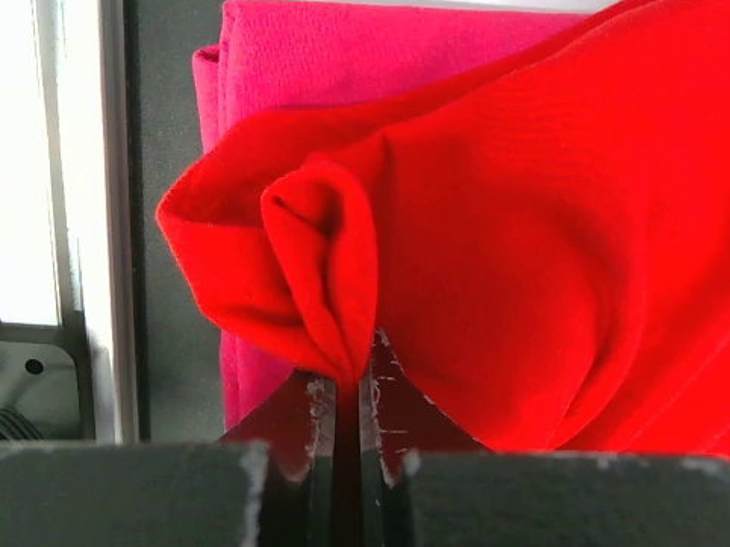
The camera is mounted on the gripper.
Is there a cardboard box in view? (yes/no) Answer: No
